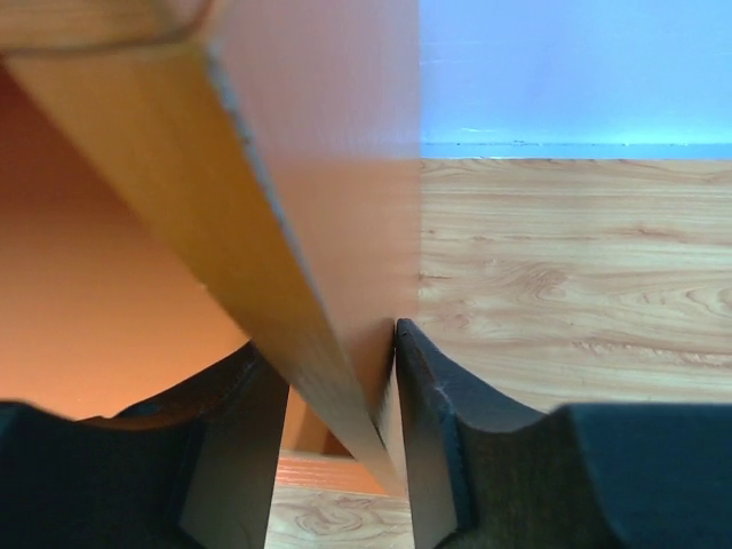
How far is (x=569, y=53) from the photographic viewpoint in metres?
0.386

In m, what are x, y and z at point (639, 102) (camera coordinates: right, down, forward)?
(0.262, -0.160, 0.416)

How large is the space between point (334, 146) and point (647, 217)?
0.415 metres

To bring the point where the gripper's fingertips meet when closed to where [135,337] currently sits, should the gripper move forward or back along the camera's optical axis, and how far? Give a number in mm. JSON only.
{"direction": "forward", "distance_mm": 30}

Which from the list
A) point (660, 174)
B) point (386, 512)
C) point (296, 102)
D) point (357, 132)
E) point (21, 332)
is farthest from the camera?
point (660, 174)

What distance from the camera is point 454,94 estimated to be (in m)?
0.436

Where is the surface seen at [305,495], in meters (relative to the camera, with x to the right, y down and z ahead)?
(-0.041, 0.160, 0.315)

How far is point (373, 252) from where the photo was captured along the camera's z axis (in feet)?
0.376

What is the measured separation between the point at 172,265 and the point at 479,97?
35.4cm

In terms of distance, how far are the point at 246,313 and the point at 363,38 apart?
0.073 meters

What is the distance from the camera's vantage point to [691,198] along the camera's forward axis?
15.97 inches

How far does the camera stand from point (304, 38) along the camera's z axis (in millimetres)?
66

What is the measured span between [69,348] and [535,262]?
346 mm

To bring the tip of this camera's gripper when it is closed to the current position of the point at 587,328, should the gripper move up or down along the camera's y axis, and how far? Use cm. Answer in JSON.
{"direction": "down", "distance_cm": 2.6}

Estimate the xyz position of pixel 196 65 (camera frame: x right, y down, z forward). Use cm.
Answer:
(-1.5, -1.9, 4.0)

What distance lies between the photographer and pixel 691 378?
1.066 feet

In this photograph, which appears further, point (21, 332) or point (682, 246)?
point (682, 246)

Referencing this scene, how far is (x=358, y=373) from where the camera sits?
0.315ft

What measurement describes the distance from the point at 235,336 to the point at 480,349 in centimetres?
23.5

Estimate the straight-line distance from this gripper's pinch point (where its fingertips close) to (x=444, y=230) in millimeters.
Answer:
289

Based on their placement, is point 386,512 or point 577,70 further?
point 577,70

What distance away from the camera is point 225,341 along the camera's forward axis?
17.4 cm

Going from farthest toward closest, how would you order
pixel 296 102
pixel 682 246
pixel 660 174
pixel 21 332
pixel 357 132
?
pixel 660 174 > pixel 682 246 > pixel 21 332 > pixel 357 132 > pixel 296 102

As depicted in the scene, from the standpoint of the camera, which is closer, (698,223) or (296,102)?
(296,102)

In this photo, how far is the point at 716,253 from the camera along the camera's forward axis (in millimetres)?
374

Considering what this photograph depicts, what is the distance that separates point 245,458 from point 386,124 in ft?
0.340

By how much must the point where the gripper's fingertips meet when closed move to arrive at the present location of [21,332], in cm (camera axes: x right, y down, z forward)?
(-14.0, 0.6, 3.9)
